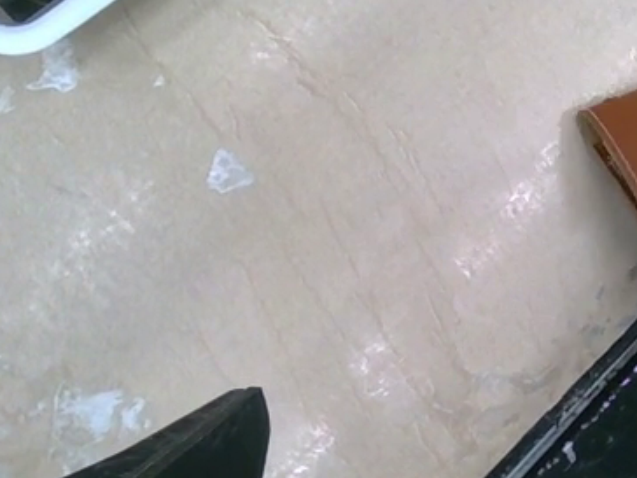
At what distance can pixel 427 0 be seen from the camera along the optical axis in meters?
0.310

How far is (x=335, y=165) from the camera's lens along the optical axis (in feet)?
1.044

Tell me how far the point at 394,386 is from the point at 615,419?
0.111 metres

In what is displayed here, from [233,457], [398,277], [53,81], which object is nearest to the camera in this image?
[233,457]

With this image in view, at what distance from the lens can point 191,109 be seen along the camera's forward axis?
0.312 meters

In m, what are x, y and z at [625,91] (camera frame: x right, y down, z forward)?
(0.137, -0.067, 0.321)

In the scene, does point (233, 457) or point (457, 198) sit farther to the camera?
point (457, 198)

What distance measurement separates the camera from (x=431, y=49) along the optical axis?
314 millimetres

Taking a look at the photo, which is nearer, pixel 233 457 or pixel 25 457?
pixel 233 457

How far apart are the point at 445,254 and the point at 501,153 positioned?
0.166ft

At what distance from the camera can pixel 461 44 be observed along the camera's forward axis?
31.4cm

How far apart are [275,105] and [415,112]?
56 millimetres

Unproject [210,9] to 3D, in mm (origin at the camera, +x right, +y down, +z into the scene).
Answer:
(-38, -87, 307)

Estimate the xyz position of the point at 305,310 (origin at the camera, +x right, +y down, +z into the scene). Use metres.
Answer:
(-0.004, 0.030, 0.327)

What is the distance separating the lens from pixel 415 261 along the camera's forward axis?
327mm

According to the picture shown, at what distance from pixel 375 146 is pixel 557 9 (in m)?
0.098

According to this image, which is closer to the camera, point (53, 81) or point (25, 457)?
point (53, 81)

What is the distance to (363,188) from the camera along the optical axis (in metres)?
0.321

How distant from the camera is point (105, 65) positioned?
0.307m

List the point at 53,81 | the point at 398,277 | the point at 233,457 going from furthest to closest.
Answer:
the point at 398,277 > the point at 53,81 > the point at 233,457

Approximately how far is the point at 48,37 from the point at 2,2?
1.6 cm

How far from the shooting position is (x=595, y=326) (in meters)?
0.338

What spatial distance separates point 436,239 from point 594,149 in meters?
0.082
